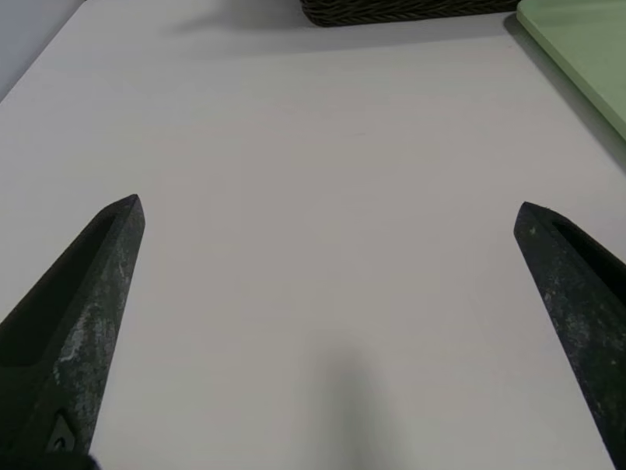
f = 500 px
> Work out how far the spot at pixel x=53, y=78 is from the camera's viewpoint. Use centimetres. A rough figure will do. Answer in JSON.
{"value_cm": 42}
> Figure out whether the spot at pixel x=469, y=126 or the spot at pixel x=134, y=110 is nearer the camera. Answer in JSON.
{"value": "spot at pixel x=469, y=126"}
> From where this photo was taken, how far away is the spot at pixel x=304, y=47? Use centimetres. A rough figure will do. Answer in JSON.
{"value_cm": 42}
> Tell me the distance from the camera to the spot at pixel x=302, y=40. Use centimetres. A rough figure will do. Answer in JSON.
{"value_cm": 43}
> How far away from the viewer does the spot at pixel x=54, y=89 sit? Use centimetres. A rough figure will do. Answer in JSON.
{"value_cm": 40}
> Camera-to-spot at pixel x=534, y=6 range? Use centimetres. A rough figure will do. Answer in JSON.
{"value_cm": 43}
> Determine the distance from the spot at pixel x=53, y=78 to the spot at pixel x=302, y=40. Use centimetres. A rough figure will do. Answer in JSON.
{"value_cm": 22}
